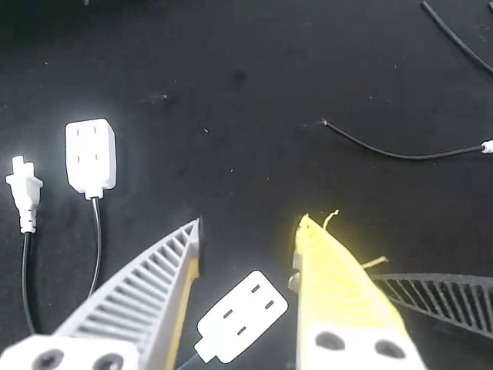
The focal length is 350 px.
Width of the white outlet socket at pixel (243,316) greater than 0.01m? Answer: yes
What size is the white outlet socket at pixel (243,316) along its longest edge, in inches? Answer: about 2.4in
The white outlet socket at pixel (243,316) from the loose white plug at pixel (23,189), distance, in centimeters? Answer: about 17.4cm
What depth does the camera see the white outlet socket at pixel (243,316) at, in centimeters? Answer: about 21.9cm
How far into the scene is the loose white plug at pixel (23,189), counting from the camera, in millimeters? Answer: about 245mm
